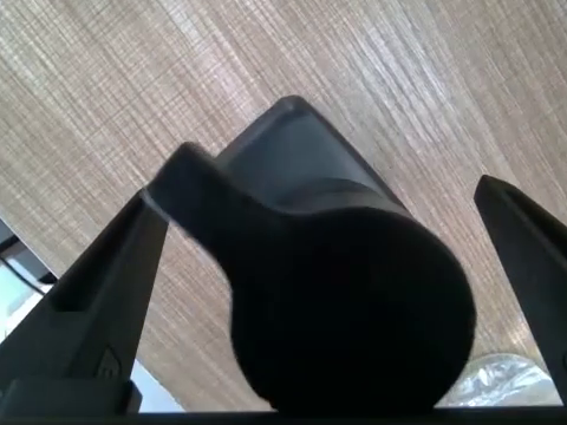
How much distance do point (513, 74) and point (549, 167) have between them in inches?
1.74

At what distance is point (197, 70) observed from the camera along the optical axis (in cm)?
15.7

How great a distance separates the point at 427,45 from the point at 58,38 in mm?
148

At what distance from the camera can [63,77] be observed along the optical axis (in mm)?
157

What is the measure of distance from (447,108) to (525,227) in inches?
3.14

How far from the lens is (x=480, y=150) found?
16.5cm

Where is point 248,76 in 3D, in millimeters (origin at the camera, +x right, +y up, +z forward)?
(-14, 56, 158)

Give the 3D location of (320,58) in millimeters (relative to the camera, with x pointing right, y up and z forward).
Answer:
(15, 63, 156)

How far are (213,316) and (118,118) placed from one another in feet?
0.32

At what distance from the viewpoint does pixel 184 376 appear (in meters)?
0.19

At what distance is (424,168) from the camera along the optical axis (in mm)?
167

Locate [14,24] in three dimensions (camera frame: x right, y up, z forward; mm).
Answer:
(-105, 74, 152)

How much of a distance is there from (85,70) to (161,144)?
1.62 inches

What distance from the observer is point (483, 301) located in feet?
0.60

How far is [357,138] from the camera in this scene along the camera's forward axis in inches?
6.45

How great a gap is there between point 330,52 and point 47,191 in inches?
5.23

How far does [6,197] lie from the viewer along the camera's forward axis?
167mm

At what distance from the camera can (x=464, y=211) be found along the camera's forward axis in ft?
0.56
